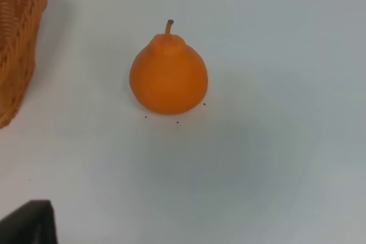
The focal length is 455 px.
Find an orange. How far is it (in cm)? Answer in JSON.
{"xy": [169, 73], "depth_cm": 45.9}
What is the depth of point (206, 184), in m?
0.442
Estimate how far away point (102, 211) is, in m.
0.422
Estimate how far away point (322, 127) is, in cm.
49.0
